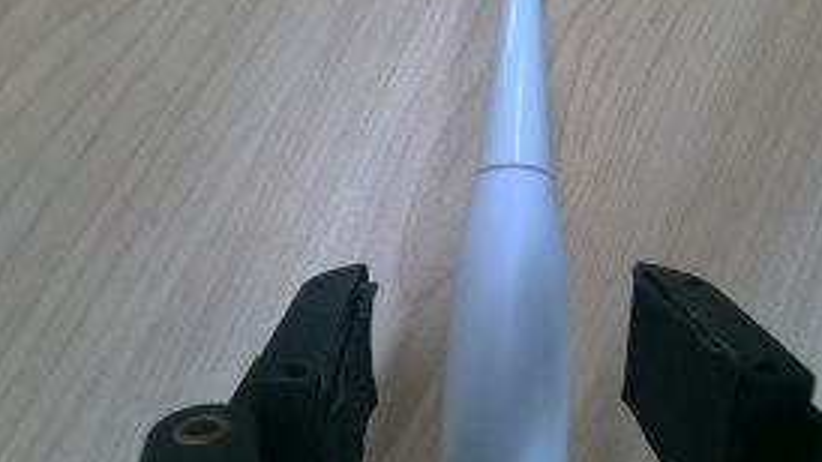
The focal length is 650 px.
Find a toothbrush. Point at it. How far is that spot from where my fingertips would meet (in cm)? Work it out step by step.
Where the fingertips would meet: pixel (494, 316), depth ≈ 11.2 cm
Toothbrush: pixel (502, 442), depth ≈ 11.8 cm
Forward = object depth - fingertip depth = 11.8 - 11.2 = 0.6 cm
Right of the fingertips ≈ 0.2 cm
Down from the fingertips ≈ 2.3 cm
Total distance = sqrt(forward^2 + right^2 + down^2) = sqrt(0.6^2 + 0.2^2 + 2.3^2) = 2.4 cm
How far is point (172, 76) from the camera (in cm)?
15.0
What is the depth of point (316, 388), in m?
0.072
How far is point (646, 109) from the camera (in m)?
0.153
